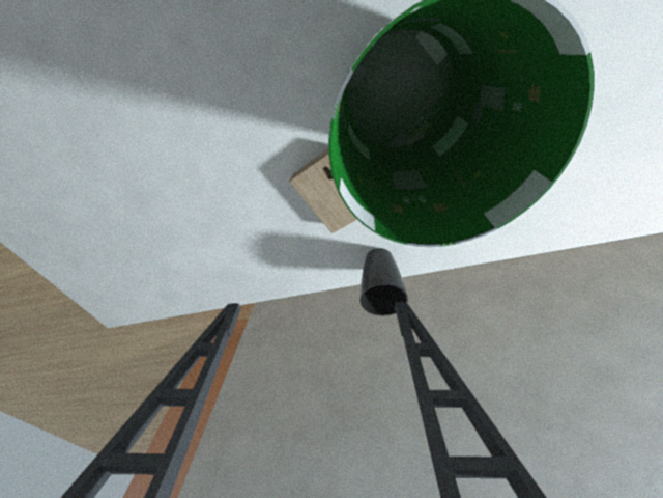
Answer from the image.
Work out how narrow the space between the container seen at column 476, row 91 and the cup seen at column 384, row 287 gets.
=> 113 mm
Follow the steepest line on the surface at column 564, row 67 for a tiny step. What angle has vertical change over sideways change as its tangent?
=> 90 deg
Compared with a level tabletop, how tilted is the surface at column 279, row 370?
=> 90 deg
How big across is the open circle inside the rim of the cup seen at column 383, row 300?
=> 49 mm
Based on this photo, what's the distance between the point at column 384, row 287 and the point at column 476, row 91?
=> 219 mm
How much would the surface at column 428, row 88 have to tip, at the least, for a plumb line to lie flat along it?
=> 90 deg
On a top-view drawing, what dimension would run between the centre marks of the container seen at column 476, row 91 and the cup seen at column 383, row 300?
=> 187 mm
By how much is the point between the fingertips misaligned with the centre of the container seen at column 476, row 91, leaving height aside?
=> 86 mm
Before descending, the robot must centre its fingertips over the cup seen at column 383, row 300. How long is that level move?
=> 131 mm
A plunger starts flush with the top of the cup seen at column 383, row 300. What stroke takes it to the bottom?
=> 64 mm
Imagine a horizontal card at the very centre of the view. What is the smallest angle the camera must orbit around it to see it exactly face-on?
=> 37 deg
